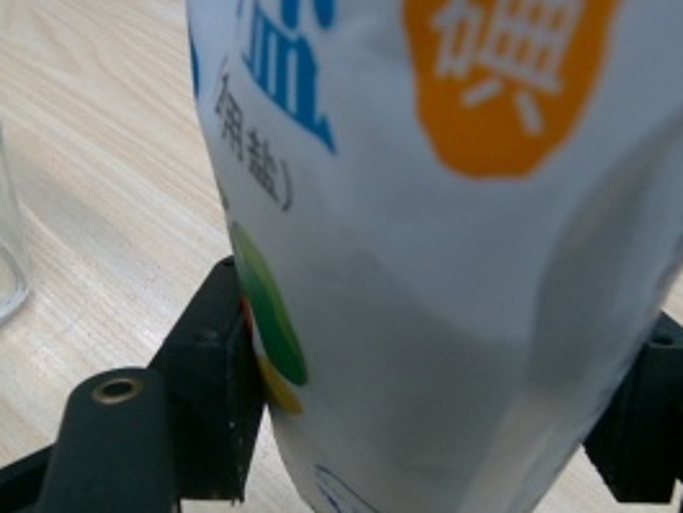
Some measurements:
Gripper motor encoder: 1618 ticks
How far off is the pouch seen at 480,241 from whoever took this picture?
Roughly 47 millimeters from the viewpoint.
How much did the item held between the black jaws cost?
I can't tell its price from the photo.
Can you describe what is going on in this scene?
A white packet printed with blue, orange and green designs and Chinese characters is between the black jaws of a gripper. Behind it is a pale surface with a wood grain look, and part of a clear object shows at the left edge.
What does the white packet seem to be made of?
It seems to be made of flexible plastic.
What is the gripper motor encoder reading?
1618 ticks
